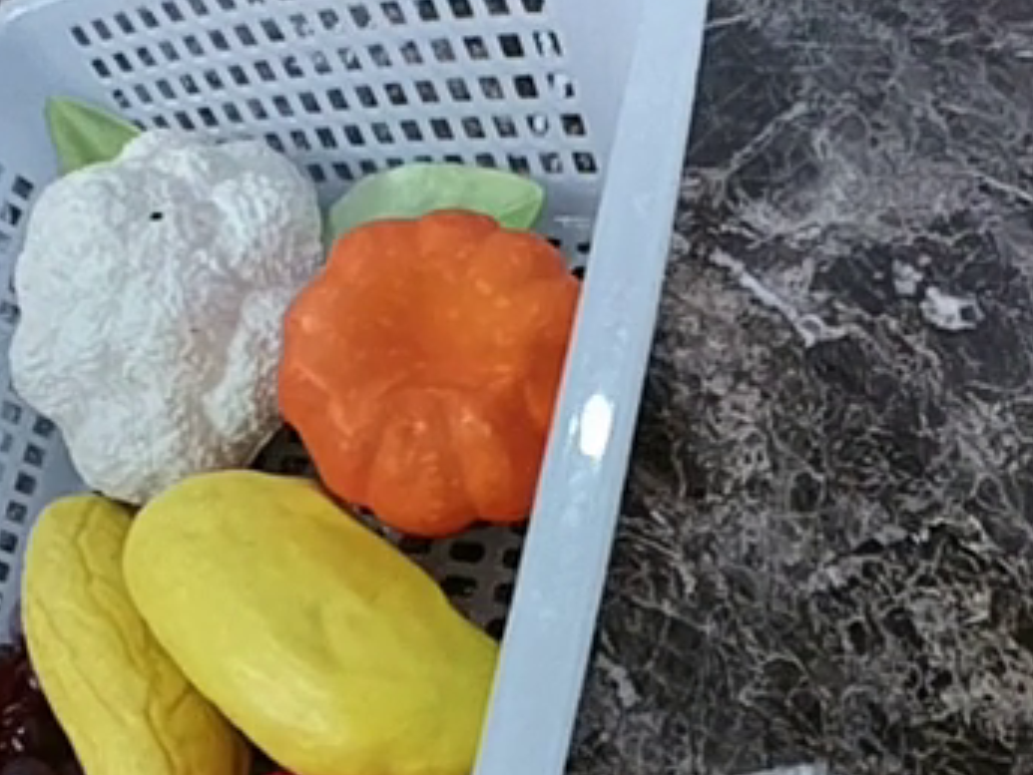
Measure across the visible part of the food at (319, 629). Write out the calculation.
Actual span ≈ 5.5 cm
Edges: (234, 719), (397, 548)
Apparent span = sqrt((397 - 234)^2 + (719 - 548)^2) = 236 px
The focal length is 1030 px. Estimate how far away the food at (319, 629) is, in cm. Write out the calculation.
Depth = focal length * actual span / apparent span = 1030 * 5.5 / 236 = 24.0 cm
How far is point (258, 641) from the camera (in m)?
0.221
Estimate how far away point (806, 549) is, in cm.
25.2
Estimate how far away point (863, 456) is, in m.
0.254
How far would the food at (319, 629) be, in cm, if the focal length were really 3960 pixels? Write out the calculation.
Depth = focal length * actual span / apparent span = 3960 * 5.5 / 236 = 92.3 cm
